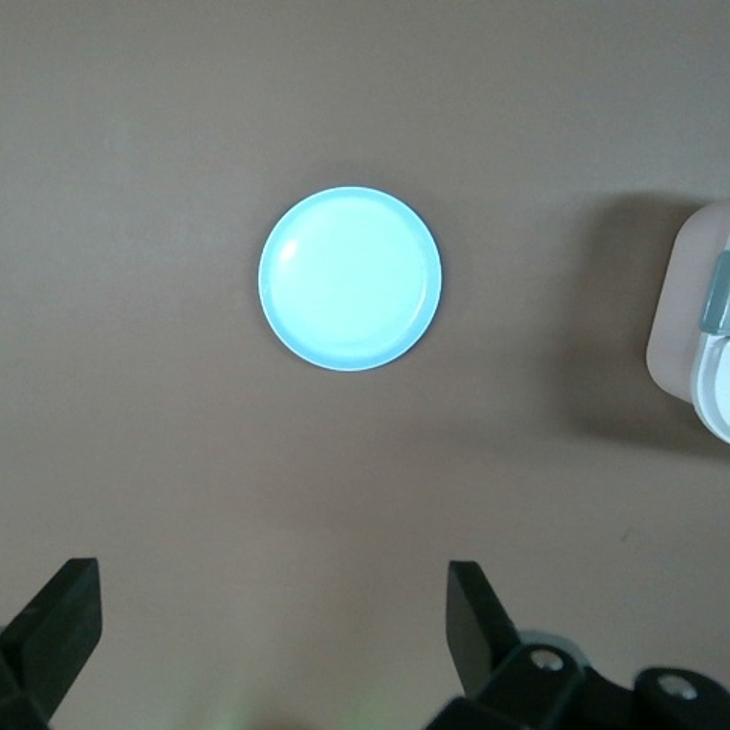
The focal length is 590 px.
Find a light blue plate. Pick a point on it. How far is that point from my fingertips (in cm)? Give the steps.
Where the fingertips would meet: pixel (273, 594), depth ≈ 16.4 cm
Light blue plate: pixel (352, 265), depth ≈ 60.7 cm
Ahead = object depth − fingertip depth = 60.7 − 16.4 = 44.3 cm
Right of the fingertips ≈ 5.3 cm
Down from the fingertips ≈ -17.2 cm
Straight-line distance = √(ahead² + right² + down²) = √(44.3² + 5.3² + (-17.2)²) = 47.8 cm
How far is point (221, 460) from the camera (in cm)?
65.6
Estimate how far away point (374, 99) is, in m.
0.588
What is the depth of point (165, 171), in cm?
61.0
